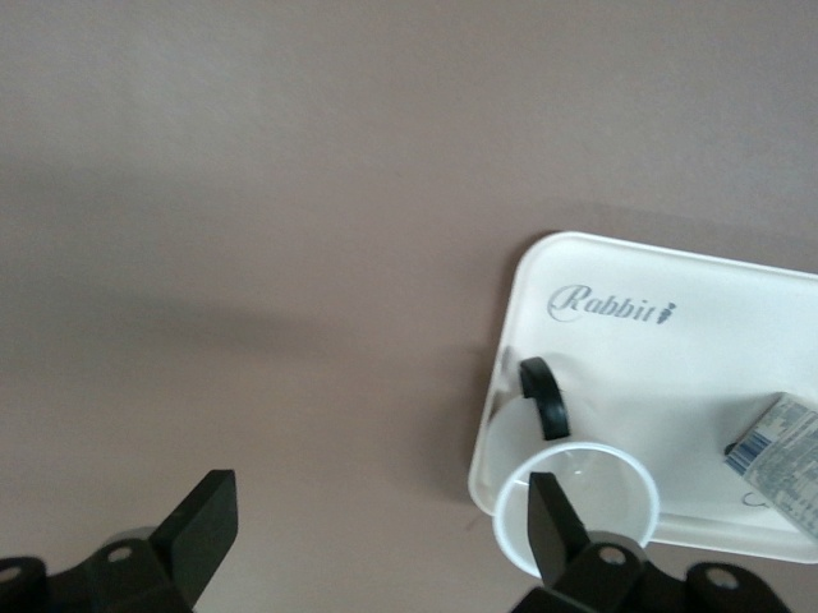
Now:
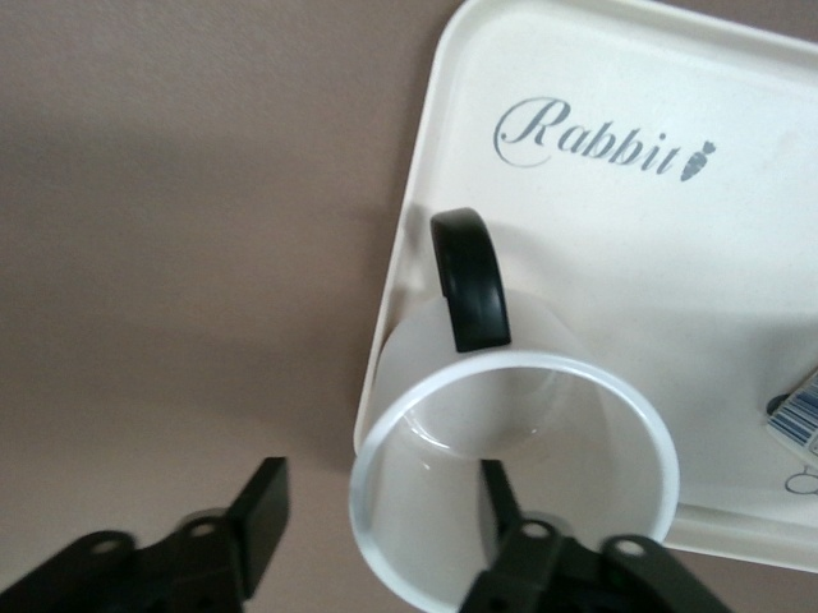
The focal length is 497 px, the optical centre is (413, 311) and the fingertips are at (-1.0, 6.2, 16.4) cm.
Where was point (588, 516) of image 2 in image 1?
[612, 523]
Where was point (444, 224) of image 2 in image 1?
[530, 370]
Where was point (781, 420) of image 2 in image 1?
[731, 460]
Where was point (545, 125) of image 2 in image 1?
[577, 299]
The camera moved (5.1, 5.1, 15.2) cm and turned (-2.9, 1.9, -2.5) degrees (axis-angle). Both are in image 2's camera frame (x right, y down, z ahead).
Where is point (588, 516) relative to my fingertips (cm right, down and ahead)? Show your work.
Match in image 1: (612, 523)
Lens distortion: small, but the shift is too small to rely on once the turn is undone
Depth ≈ 17.3 cm
Right of the camera = (x - centre x) * depth / focal length = (588 - 413) * 17.3 / 497 = 6.1 cm
Down from the camera = (y - centre y) * depth / focal length = (516 - 311) * 17.3 / 497 = 7.1 cm
From the fingertips = (right, down, depth) - fingertips = (6.1, 7.1, 17.3) - (-1.0, 6.2, 16.4) = (7.1, 0.9, 0.9) cm
Is that point where the fingertips would close? no
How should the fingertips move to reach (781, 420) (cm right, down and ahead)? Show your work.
Match in image 1: (731, 460)
Lens distortion: small
Without the rotation = (731, 460) rotated by (2.9, -1.9, 2.5) degrees = (698, 443)
Shift in x = 698 - 781 = -83 px
Pixels from centre = 698 - 413 = 285 px
Depth = (focal length * move right - pixels from centre * move ahead) / shift = (497 * 5.1 - 285 * 15.2) / (-83) = (2534.7 - 4332) / (-83) = -1797.3 / (-83) = 21.7 cm
Right of the camera ≈ 16.3 cm
Down from the camera ≈ 4.8 cm
From the fingertips = (right, down, depth) - fingertips = (16.3, 4.8, 21.7) - (-1.0, 6.2, 16.4) = (17.3, -1.4, 5.3) cm
Is that point where the fingertips would close? no
